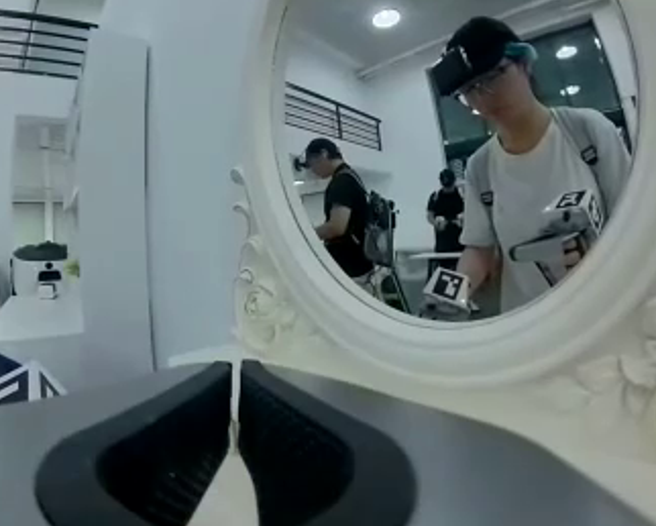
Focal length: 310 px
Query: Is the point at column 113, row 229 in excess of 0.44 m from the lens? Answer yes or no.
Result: yes
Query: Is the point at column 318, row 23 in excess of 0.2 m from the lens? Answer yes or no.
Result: yes
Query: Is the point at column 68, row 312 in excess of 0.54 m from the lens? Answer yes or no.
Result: yes
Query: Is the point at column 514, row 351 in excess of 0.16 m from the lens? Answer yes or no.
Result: yes
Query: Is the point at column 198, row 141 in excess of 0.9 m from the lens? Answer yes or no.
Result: no
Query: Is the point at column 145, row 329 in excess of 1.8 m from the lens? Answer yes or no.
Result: no
